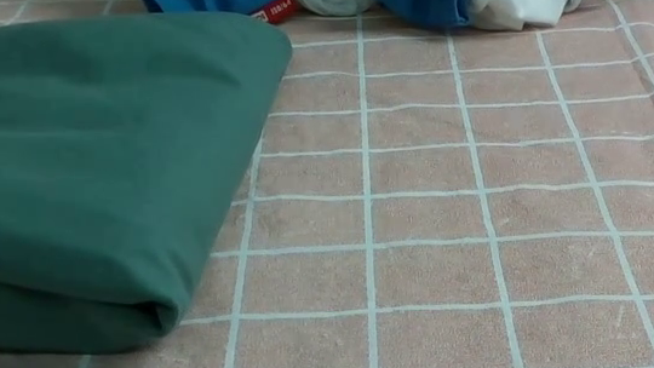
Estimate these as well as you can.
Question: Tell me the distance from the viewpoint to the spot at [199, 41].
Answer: Approximately 50.2cm

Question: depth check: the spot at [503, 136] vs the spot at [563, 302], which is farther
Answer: The spot at [503, 136]

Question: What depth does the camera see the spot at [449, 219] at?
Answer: Approximately 43.6cm

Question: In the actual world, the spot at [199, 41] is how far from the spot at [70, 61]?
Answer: Approximately 5.5cm

